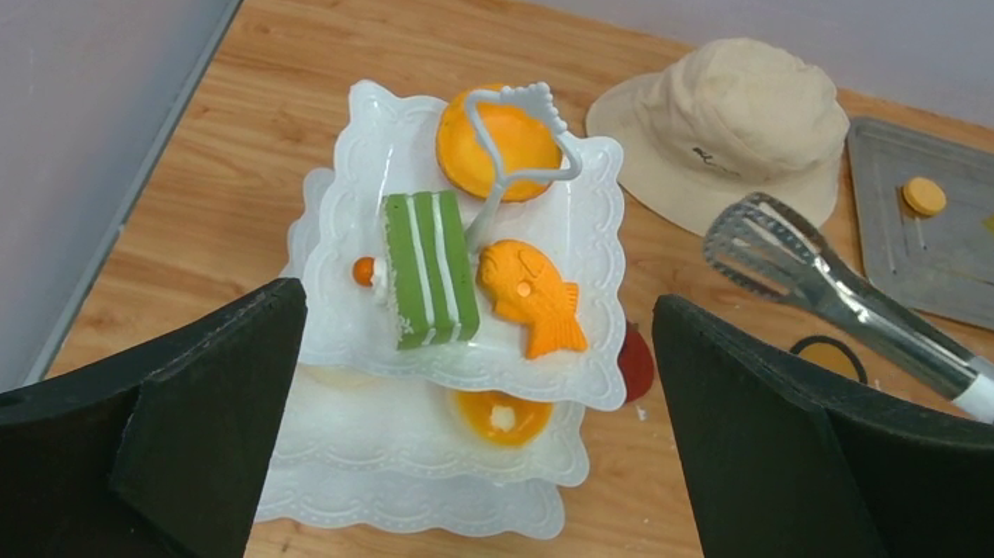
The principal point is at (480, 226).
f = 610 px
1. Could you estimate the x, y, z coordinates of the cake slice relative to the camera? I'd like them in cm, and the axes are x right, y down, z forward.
-2.1, 1.8, 25.4
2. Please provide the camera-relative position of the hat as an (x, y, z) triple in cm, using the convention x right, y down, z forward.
23.8, -9.1, 56.9
